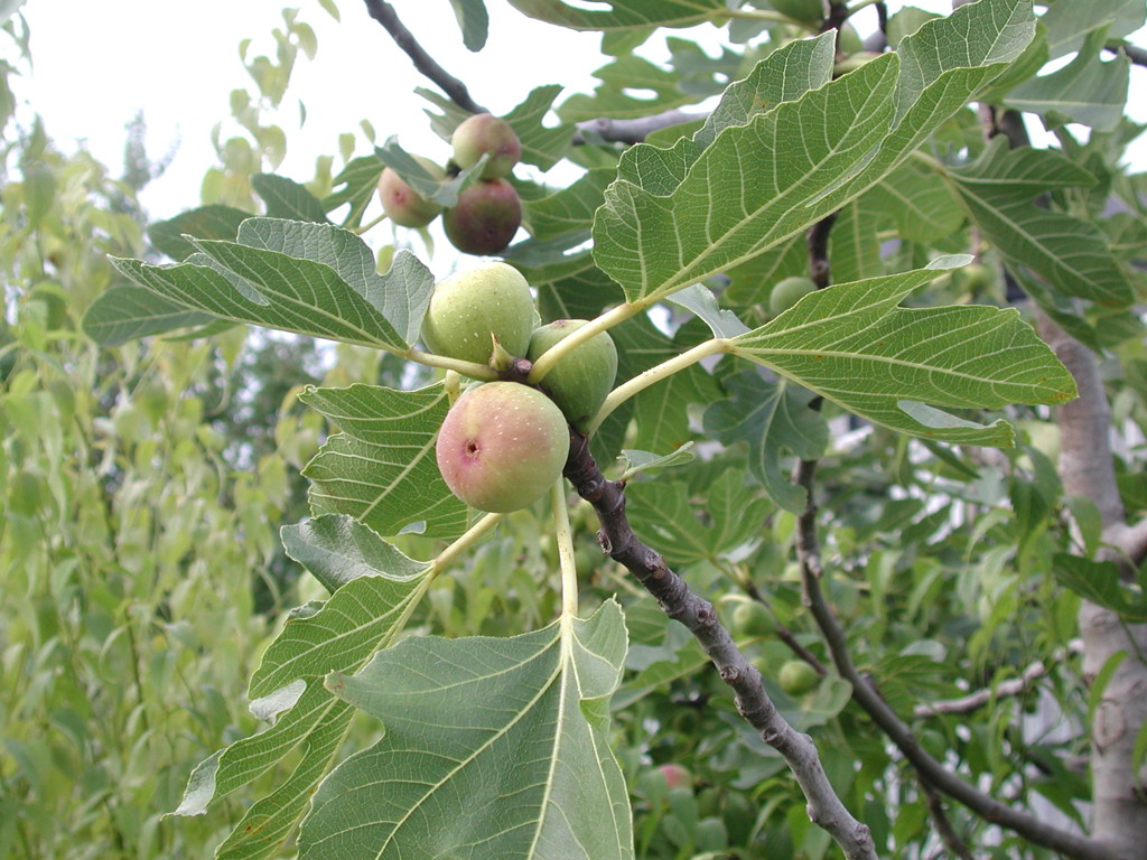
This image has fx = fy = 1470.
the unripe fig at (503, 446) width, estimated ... 4.2 cm
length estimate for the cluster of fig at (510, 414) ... 7.9 cm
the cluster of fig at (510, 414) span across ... 5.2 cm
